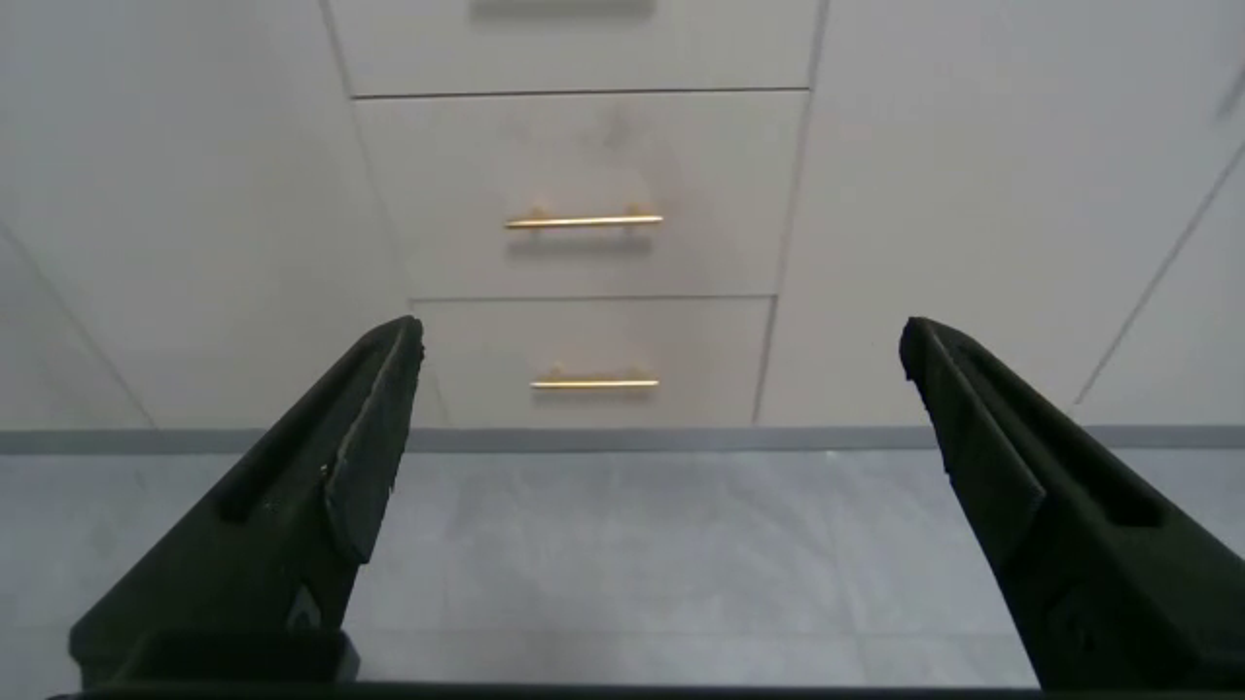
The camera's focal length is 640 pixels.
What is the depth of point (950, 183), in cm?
62.3
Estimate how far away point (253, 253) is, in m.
0.682
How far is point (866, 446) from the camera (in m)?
0.898
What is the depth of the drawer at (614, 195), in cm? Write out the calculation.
Physical size ≈ 40.2 cm
Edge pixels: (383, 198), (788, 193)
Apparent size = √((788 - 383)² + (198 - 193)²) = 405 px
Depth = focal length · physical size / apparent size = 640 · 40.2 / 405 = 63.5 cm
